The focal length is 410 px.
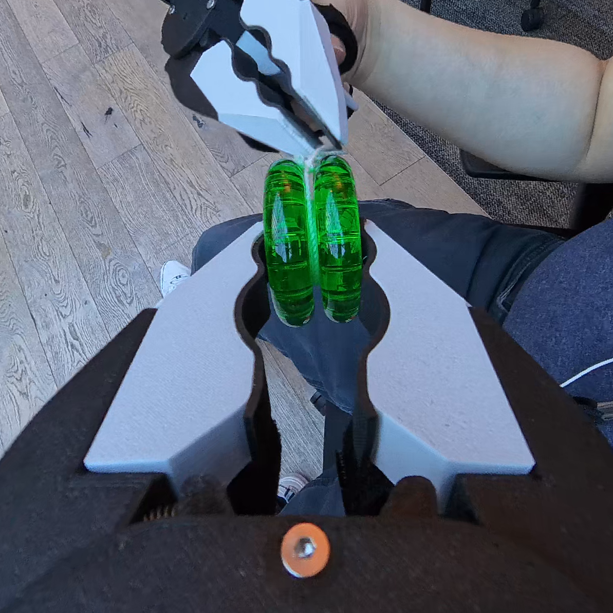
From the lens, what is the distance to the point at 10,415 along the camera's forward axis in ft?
3.58

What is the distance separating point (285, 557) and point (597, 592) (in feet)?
0.12

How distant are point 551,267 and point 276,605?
312 millimetres

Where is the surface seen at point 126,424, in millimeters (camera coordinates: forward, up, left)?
(73, -19, 30)

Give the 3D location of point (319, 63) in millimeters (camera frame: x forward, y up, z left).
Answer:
(149, 94, -5)

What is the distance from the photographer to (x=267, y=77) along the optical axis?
0.644ft

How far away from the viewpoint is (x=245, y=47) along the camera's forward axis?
0.20 meters

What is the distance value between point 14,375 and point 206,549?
1309 millimetres

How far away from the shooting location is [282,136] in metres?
0.15

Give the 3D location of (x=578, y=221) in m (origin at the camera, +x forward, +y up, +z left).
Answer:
(0.513, 0.113, -0.350)

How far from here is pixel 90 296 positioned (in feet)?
3.80

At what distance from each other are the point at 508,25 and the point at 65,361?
166.4 centimetres

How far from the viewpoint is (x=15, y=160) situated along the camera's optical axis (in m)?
1.35

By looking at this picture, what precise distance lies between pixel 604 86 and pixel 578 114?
25 millimetres

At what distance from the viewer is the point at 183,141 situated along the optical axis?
1274 millimetres

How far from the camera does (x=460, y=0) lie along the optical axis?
1.29 meters

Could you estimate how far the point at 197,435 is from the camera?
71 mm
